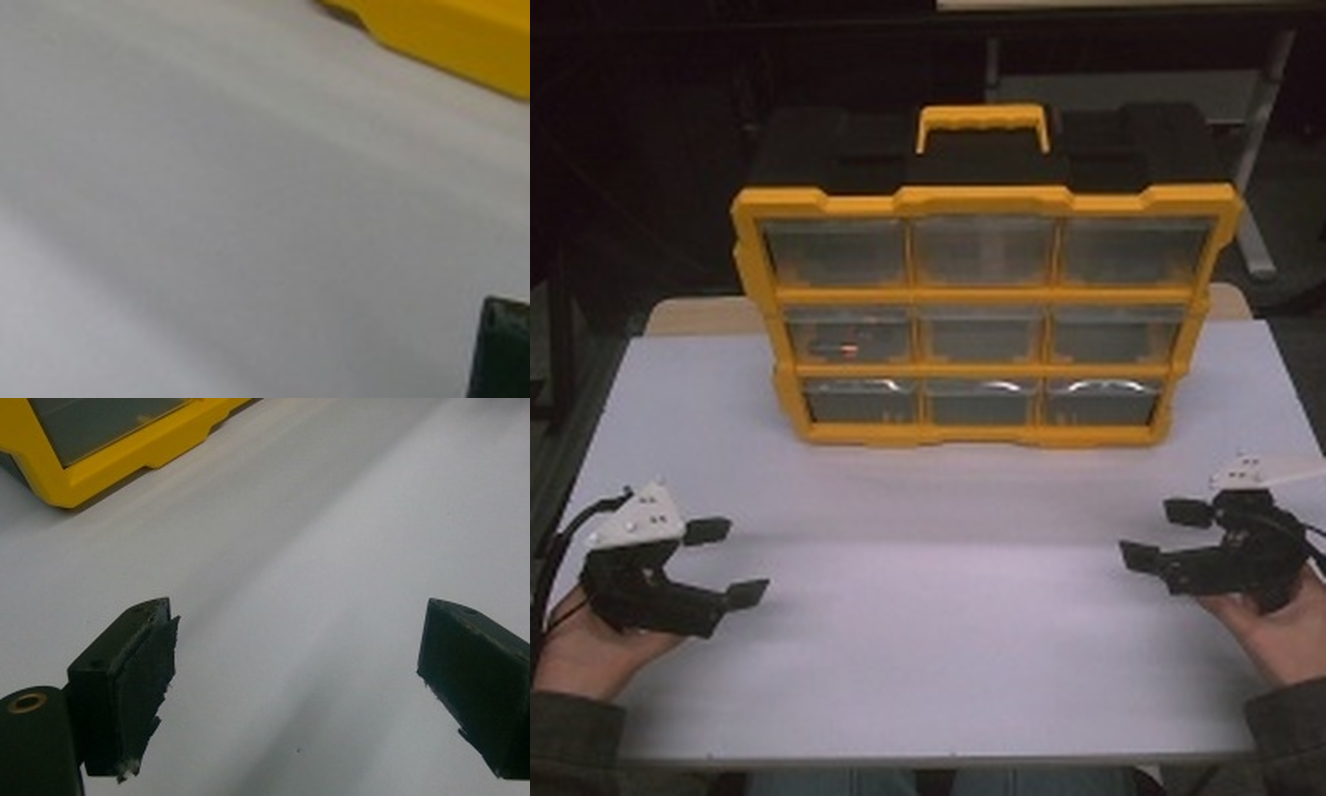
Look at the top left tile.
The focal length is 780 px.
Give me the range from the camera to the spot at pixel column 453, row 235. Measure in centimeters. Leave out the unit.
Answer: 20.1
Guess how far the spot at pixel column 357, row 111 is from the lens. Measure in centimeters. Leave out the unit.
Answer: 23.2
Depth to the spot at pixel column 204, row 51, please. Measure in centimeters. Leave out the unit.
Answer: 25.8
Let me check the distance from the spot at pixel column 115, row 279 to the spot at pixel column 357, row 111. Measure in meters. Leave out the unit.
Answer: 0.085
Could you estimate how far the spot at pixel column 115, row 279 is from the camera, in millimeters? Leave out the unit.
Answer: 201
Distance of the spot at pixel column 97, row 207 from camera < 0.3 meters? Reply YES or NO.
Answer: YES
